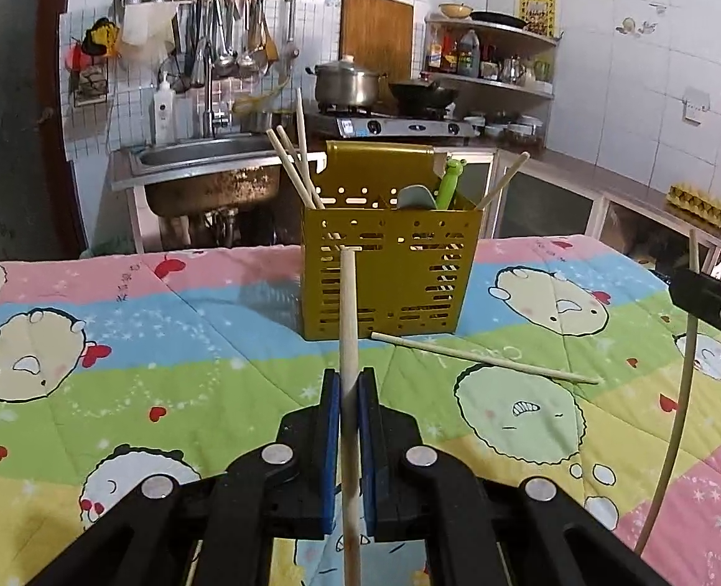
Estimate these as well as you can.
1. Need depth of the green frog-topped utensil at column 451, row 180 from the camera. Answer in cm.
35.5
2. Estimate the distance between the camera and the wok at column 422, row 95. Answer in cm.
142.9
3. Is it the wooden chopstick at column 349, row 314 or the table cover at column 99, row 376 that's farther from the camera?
table cover
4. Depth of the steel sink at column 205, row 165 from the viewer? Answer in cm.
91.3
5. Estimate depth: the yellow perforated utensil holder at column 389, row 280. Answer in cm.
33.1
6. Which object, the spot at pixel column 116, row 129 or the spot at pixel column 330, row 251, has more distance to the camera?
spot at pixel column 116, row 129
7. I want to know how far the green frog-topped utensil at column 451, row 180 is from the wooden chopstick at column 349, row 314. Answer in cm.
26.3
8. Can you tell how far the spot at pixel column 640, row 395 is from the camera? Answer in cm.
28.7
